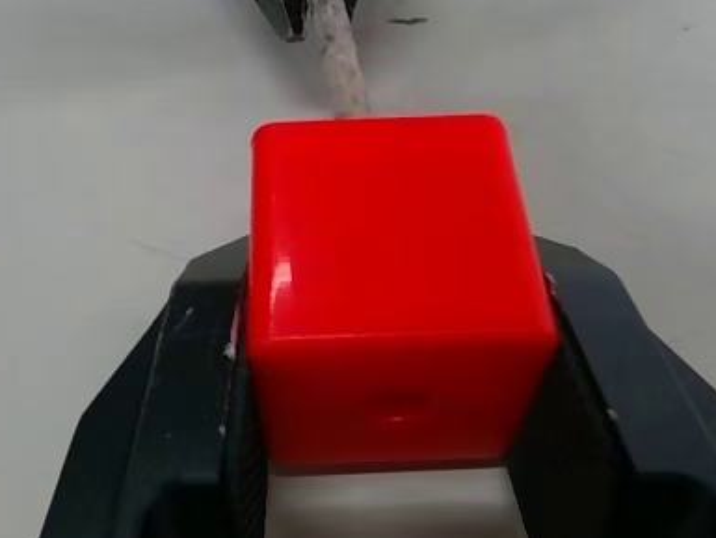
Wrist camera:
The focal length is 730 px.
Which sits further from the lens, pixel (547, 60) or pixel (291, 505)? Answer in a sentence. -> Of pixel (291, 505) and pixel (547, 60), the one sitting further away is pixel (547, 60).
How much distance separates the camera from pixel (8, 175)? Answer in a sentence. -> The picture puts pixel (8, 175) at a depth of 10.4 centimeters.
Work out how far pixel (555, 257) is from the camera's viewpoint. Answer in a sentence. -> Along the camera's viewing axis, pixel (555, 257) is 7.9 centimeters out.
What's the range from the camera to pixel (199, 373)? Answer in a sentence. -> Pixel (199, 373) has a depth from the camera of 6.4 centimeters.
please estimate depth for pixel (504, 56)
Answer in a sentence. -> Relative to the camera, pixel (504, 56) sits at a depth of 11.2 centimeters.
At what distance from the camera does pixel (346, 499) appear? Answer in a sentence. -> Seen from the camera, pixel (346, 499) lies at a depth of 8.4 centimeters.
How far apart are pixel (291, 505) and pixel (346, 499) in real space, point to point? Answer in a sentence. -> From pixel (291, 505) to pixel (346, 499) it is 0.6 centimeters.
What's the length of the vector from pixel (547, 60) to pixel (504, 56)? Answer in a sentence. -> The Euclidean distance from pixel (547, 60) to pixel (504, 56) measures 0.6 centimeters.
